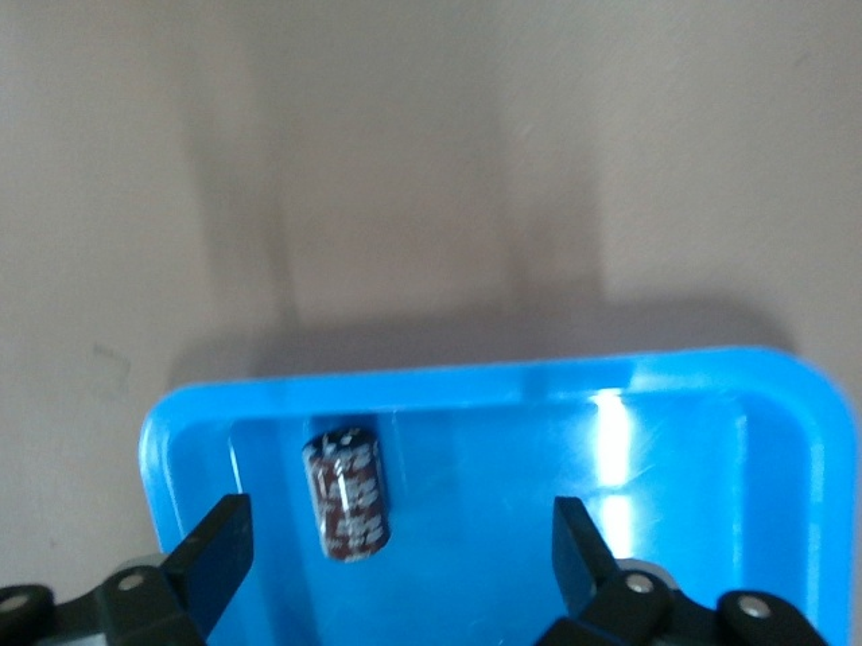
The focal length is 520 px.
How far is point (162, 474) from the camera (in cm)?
21.2
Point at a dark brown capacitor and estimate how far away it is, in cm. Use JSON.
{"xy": [348, 491], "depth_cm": 20.4}
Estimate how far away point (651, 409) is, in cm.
20.1
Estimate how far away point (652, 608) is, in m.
0.098
